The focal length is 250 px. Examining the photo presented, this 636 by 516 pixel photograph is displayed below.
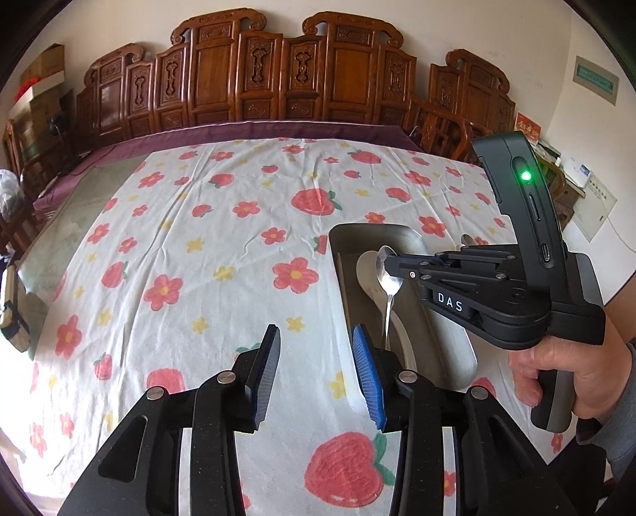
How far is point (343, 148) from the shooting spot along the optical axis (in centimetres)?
56.3

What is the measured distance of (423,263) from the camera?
173 mm

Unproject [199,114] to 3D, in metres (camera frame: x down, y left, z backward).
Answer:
(-0.809, 0.612, -0.971)

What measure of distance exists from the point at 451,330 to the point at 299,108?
47.51 inches

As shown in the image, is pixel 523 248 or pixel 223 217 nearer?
pixel 523 248

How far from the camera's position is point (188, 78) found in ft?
2.730

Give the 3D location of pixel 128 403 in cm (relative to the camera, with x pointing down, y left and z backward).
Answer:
(13.9, 19.7, -16.9)

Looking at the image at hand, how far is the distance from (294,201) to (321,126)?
0.807 meters

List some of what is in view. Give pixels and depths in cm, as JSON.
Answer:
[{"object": "steel spoon", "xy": [387, 278], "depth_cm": 21.6}, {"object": "white cloth", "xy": [207, 246], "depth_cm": 31.5}, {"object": "purple under-cloth", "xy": [254, 132], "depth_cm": 88.8}]

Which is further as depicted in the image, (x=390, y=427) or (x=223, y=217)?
(x=223, y=217)

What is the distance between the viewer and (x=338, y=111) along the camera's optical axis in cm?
104.6

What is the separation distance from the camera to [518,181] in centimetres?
7.5

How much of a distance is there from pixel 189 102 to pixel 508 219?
143.5 cm

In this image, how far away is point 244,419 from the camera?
0.215ft

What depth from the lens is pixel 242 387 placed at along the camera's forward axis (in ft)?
0.255

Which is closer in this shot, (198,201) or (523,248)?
(523,248)

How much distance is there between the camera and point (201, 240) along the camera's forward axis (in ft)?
1.054

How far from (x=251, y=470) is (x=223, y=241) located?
0.284 m
